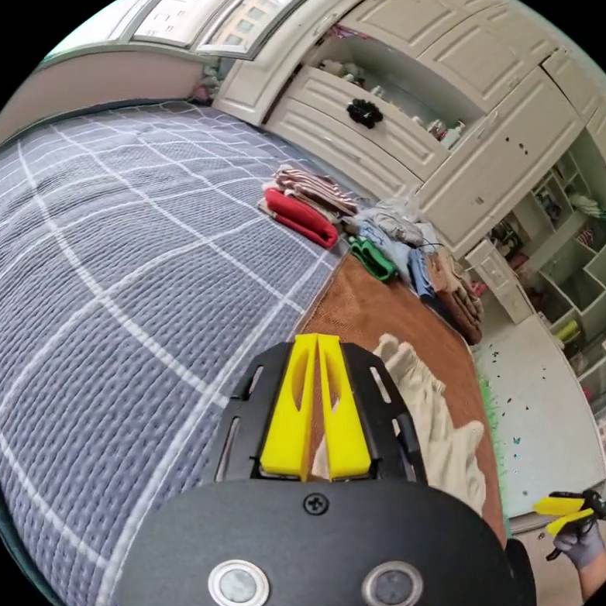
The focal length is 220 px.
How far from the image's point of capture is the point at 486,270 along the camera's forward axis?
1.281 meters

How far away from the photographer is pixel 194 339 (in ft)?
0.856

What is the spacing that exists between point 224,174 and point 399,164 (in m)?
1.144

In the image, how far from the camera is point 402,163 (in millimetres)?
1202

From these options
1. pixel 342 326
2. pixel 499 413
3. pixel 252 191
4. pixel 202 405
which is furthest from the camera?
pixel 499 413

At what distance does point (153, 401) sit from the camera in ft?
0.605

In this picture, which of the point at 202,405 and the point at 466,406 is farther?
the point at 466,406

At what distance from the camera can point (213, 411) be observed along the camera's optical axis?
213 millimetres

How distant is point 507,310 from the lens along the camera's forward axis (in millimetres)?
1426

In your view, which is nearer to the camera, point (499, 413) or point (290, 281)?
point (290, 281)

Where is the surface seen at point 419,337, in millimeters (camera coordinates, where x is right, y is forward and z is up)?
(360, 608, -99)

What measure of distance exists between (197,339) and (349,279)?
43.9cm

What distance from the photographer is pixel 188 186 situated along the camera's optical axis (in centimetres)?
53.2

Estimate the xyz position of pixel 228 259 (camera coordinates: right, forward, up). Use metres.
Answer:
(-0.142, 0.404, 0.084)

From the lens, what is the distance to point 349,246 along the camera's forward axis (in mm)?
746

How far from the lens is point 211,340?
0.898 ft

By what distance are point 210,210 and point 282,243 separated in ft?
0.655

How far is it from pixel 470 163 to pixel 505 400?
1.800m

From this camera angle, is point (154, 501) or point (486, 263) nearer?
point (154, 501)

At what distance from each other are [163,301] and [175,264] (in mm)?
84

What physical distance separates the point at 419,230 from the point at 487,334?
1.531 meters

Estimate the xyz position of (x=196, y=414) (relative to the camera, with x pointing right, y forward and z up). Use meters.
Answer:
(-0.118, 0.201, -0.116)

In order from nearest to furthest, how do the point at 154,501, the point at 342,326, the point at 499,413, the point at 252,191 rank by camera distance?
the point at 154,501 < the point at 342,326 < the point at 252,191 < the point at 499,413
